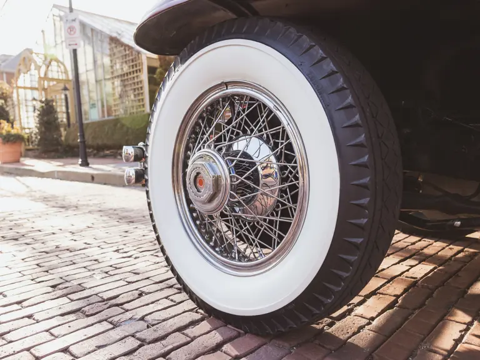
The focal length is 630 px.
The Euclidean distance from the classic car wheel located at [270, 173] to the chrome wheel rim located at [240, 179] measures 7 cm.
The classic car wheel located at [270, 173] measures 71 cm across.
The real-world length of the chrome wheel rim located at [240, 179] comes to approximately 45 cm.
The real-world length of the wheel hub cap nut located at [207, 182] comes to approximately 15 cm.
